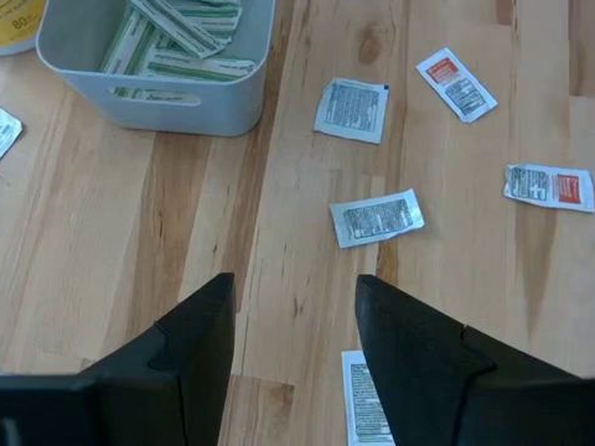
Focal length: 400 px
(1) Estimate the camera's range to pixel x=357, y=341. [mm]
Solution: Estimated at 270mm.
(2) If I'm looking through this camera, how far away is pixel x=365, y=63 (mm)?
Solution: The depth is 323mm.
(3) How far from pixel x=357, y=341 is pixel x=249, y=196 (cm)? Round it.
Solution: Approximately 13cm.
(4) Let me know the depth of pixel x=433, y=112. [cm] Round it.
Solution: The depth is 31cm.
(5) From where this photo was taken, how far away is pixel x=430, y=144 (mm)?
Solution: Estimated at 308mm.
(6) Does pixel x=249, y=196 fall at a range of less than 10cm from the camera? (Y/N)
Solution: N
